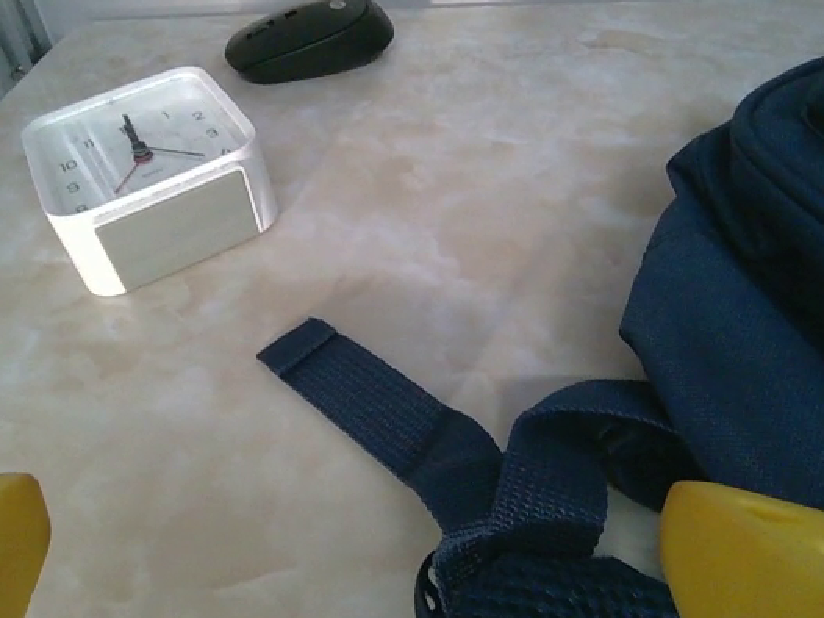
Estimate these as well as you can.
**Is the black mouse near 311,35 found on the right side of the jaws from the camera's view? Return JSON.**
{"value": false}

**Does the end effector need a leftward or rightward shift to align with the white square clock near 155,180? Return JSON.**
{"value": "left"}

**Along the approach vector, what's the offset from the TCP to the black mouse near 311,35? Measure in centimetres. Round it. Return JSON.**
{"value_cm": 30}

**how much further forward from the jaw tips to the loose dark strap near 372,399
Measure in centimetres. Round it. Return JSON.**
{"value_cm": 9}

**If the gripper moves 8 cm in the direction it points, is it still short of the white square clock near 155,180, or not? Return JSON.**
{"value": true}

